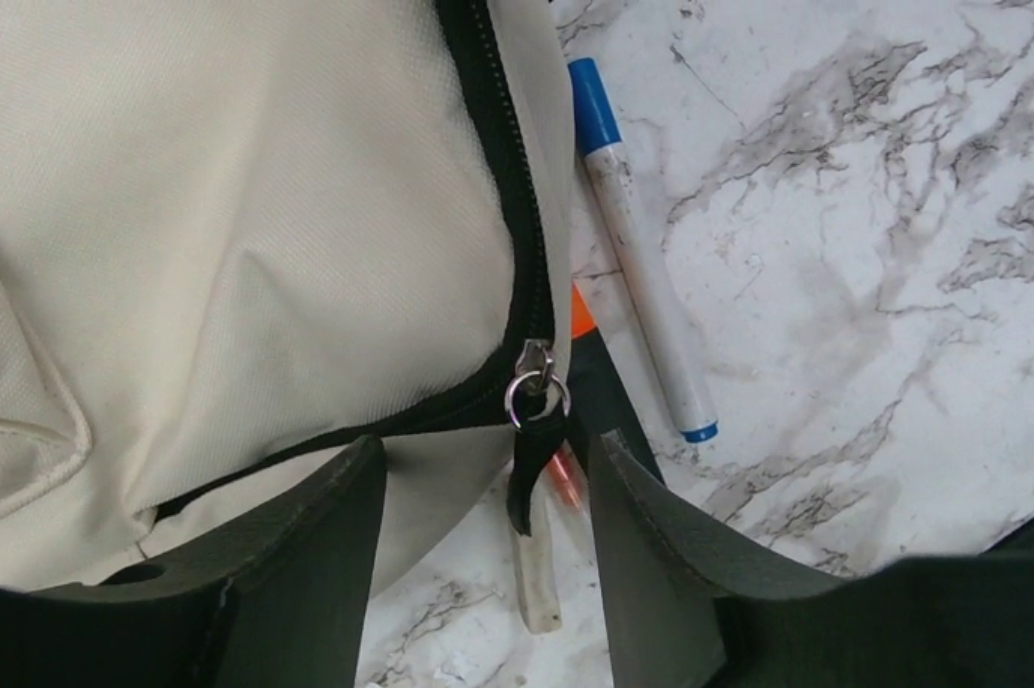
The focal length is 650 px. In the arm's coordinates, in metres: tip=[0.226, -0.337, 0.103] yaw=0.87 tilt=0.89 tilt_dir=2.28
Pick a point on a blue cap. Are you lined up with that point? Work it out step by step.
Blue cap: at (592, 111)
Where the gripper would land if lowered straight down: (485, 450)
Offset right in the image ~ 0.049 m
Offset up in the image ~ 0.108 m
Image right, in the arm's axes = (cos(yaw), sin(yaw)) = (cos(0.87), sin(0.87)) = (0.645, 0.764)
Image up, in the arm's axes = (-sin(yaw), cos(yaw)) = (-0.764, 0.645)
Move = offset right * image right + offset up * image up = 0.049 * (0.645, 0.764) + 0.108 * (-0.764, 0.645) = (-0.051, 0.107) m
New position = tip + move = (0.226, -0.337) + (-0.051, 0.107) = (0.175, -0.230) m
Length of the move = sqrt((-0.051)**2 + 0.107**2) = 0.119 m
Lined up (within 0.02 m)? 0.119 >= 0.02, so no
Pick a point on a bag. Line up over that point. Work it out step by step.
Bag: at (221, 211)
Where the gripper would land if lowered straight down: (485, 450)
Offset right in the image ~ -0.064 m
Offset up in the image ~ 0.059 m
Image right, in the arm's axes = (cos(yaw), sin(yaw)) = (cos(0.87), sin(0.87)) = (0.645, 0.764)
Image up, in the arm's axes = (-sin(yaw), cos(yaw)) = (-0.764, 0.645)
Move = offset right * image right + offset up * image up = -0.064 * (0.645, 0.764) + 0.059 * (-0.764, 0.645) = (-0.086, -0.011) m
New position = tip + move = (0.226, -0.337) + (-0.086, -0.011) = (0.140, -0.348) m
Length of the move = sqrt((-0.086)**2 + (-0.011)**2) = 0.087 m
Lined up before the move (within 0.02 m)? 0.087 >= 0.02, so no
